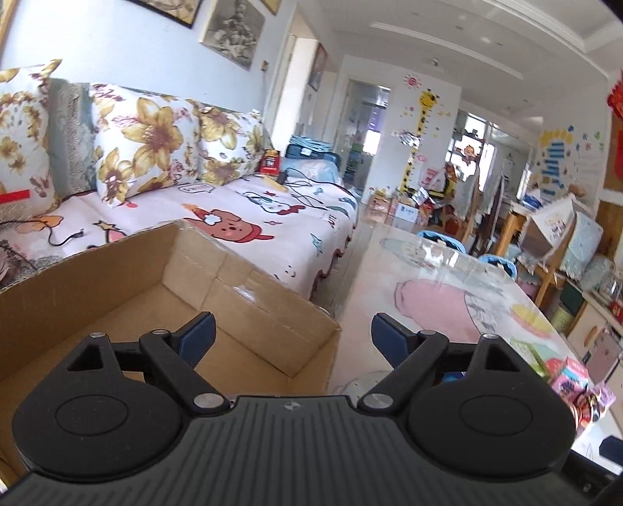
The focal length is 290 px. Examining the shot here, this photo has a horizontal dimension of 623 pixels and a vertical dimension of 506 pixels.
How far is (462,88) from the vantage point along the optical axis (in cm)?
341.6

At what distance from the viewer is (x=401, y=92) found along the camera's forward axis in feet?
12.26

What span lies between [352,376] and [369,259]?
0.41m

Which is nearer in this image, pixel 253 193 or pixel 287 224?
pixel 287 224

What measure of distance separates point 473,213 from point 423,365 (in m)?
2.69

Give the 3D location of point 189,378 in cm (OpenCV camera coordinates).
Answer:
(-2.8, 3.5, 6.8)

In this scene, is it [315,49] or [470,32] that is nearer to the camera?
[470,32]

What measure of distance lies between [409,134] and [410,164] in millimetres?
462

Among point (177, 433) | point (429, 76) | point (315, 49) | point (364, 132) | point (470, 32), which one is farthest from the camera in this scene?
point (364, 132)

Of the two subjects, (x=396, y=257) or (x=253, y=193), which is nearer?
(x=396, y=257)

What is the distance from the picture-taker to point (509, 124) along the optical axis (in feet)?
11.90

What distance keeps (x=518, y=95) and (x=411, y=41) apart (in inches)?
67.34

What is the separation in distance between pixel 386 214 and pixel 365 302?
3.89 metres

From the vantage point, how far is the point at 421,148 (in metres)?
3.88

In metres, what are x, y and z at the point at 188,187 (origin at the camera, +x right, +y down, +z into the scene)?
(-0.440, -0.247, 1.124)

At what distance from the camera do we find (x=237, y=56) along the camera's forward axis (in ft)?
5.04

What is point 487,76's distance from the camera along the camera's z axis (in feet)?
8.70

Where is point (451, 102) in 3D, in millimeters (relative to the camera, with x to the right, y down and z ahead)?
(2371, -2197, 3535)

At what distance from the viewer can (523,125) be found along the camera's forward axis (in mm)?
3434

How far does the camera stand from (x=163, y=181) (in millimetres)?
986

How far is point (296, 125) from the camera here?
2.97 metres

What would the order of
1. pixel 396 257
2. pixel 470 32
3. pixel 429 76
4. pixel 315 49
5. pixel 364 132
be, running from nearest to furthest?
pixel 396 257 → pixel 470 32 → pixel 315 49 → pixel 429 76 → pixel 364 132
